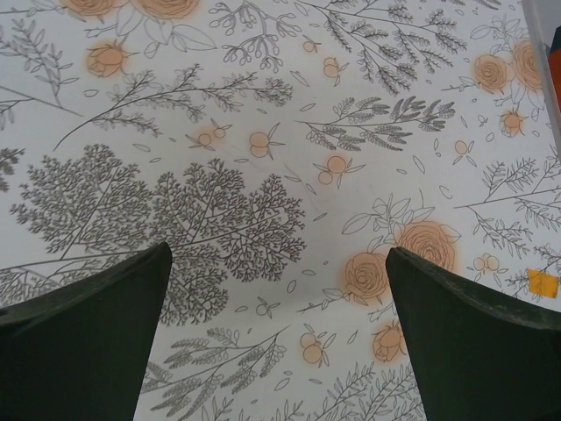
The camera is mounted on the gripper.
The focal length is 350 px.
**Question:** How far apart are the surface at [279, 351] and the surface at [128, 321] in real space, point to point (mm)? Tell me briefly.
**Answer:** The straight-line distance between the surface at [279, 351] and the surface at [128, 321] is 95 millimetres.

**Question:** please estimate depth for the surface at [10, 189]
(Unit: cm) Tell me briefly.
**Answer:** Looking through the camera, the surface at [10, 189] is about 16.5 centimetres away.

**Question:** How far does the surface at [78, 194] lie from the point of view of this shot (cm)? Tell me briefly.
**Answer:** The z-distance from the camera to the surface at [78, 194] is 17.2 centimetres.

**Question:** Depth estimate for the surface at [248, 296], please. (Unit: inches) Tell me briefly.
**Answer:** The range from the camera to the surface at [248, 296] is 7.2 inches.

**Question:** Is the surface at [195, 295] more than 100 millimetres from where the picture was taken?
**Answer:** Yes.

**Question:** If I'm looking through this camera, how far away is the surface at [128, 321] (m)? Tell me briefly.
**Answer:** In camera coordinates, the surface at [128, 321] has a depth of 0.109 metres.

